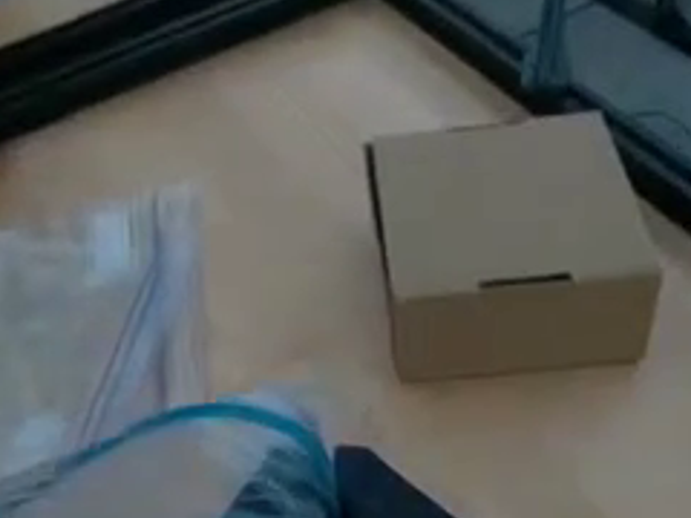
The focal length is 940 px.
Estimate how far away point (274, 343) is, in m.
0.432
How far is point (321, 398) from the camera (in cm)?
40.6
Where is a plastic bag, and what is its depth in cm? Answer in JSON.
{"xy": [33, 332], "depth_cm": 45.7}
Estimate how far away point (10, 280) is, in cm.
48.3
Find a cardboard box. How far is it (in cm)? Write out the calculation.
Pixel: (519, 260)
Edges: (385, 265), (642, 233)
Apparent size = √((642 − 385)² + (265 − 233)²) = 259 px
Actual size ≈ 10.2 cm
Distance = focal length × actual size ÷ apparent size = 940 × 10.2 ÷ 259 = 37.0 cm
